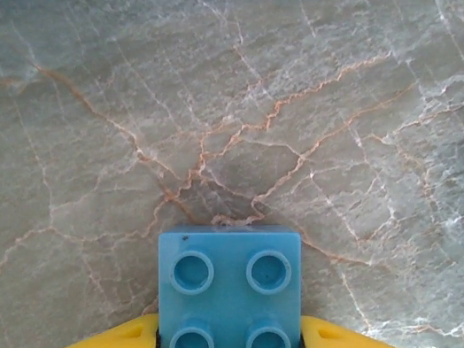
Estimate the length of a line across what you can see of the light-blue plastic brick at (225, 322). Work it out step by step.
Physical size: about 3.2 cm
Edge pixels: (159, 322), (299, 322)
Size in pixels = 299 - 159 = 140 px
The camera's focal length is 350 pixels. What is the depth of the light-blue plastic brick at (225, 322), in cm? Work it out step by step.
Depth = focal length * physical size / size in pixels = 350 * 3.2 / 140 = 8.0 cm
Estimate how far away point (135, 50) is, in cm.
9.5
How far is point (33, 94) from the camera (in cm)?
9.4
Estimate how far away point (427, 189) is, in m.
0.100
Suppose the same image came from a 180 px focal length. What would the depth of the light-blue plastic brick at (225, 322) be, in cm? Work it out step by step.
Depth = focal length * physical size / size in pixels = 180 * 3.2 / 140 = 4.1 cm
